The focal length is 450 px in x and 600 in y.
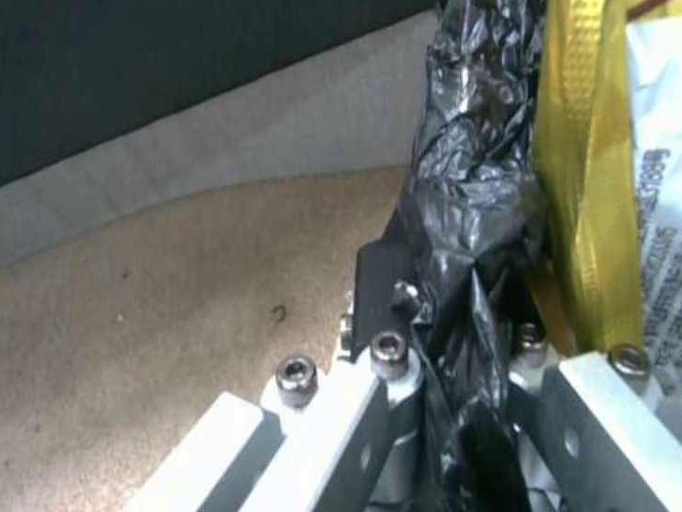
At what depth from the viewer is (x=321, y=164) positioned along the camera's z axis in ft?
1.744

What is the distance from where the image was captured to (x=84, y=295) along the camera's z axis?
57.1 cm

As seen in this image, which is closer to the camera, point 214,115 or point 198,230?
point 214,115

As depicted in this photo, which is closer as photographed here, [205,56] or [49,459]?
[205,56]

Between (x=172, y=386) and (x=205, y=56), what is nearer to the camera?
(x=205, y=56)

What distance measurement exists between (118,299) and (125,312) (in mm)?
19

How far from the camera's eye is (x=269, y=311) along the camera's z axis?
0.520 meters

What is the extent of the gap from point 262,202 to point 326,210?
8.5 cm

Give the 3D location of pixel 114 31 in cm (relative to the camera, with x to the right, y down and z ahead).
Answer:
(-15.3, -11.4, 30.9)

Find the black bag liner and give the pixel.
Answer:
(470,209)

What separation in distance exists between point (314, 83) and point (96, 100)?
18.1cm

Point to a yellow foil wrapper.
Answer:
[587, 182]

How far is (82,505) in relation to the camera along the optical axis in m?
0.478

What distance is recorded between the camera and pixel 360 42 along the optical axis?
37.7 centimetres

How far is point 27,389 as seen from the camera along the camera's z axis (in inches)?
21.07

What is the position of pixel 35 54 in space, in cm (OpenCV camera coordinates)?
(-20.3, -10.1, 30.7)

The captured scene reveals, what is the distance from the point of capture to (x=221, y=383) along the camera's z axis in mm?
506

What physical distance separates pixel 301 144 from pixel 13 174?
259 millimetres

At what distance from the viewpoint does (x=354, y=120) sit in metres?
0.461
